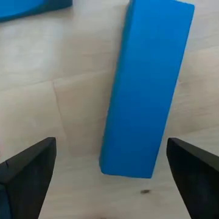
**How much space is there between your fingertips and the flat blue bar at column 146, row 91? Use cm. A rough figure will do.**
approx. 3 cm

